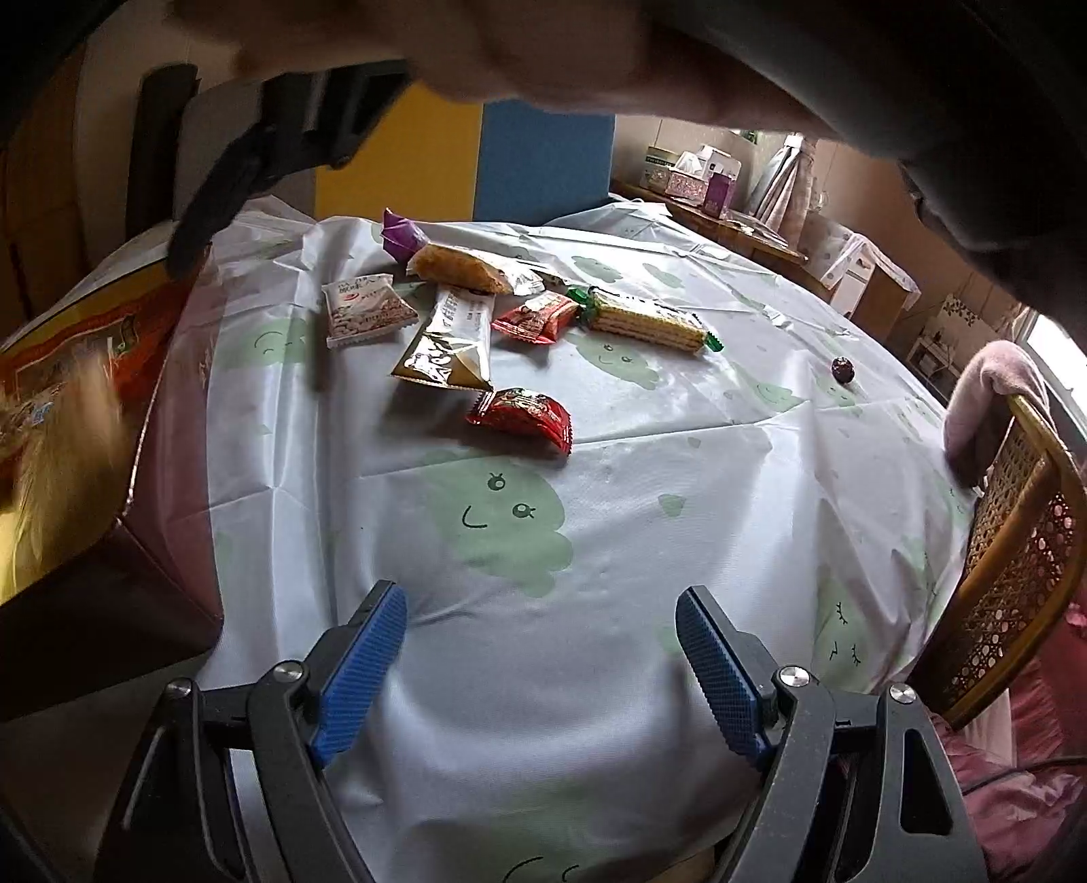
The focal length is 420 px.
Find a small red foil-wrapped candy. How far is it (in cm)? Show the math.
Position in the image: (522, 412)
Edge pixels: (477, 399), (571, 429)
Span in the image = √((571 − 477)² + (429 − 399)²) = 99 px
Real span ≈ 4.0 cm
Distance from the camera = focal length × real span / span in the image = 420 × 4.0 / 99 = 17.0 cm
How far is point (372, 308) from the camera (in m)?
0.202
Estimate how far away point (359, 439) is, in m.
0.153
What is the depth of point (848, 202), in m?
1.294
